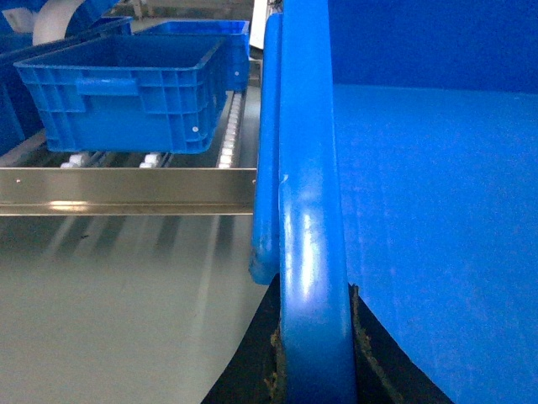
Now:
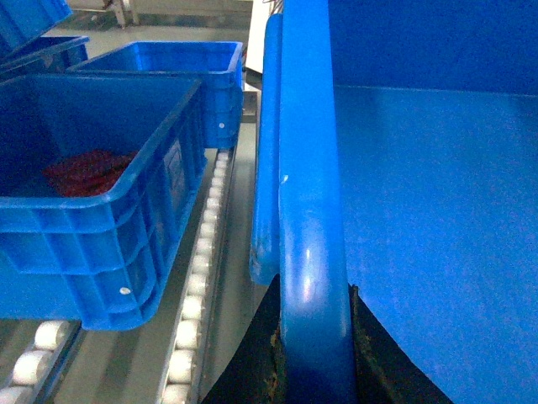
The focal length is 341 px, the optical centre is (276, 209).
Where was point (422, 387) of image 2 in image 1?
on the gripper
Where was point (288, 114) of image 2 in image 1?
moved
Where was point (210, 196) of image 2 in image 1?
[226, 140]
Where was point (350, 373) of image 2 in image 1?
on the gripper
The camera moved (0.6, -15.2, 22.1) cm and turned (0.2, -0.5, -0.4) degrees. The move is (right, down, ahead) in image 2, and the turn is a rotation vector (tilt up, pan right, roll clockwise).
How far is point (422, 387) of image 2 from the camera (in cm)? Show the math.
Match in image 1: it moves with the camera, so can't triangulate
Depth by eye ≈ 6.4 cm
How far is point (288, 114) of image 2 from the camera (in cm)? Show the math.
Match in image 1: it moved, so can't triangulate
Depth by eye ≈ 9.7 cm
